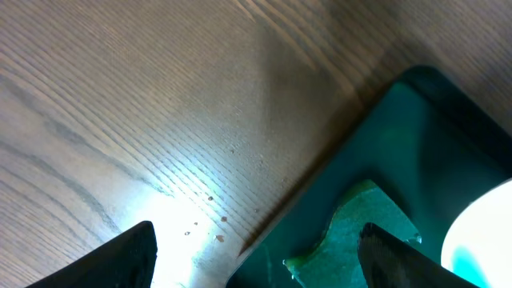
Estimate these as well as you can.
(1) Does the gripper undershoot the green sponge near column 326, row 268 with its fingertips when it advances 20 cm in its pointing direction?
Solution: No
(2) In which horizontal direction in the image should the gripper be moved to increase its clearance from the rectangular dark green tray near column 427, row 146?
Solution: left
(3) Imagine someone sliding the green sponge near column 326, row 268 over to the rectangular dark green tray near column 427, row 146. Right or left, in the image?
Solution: right
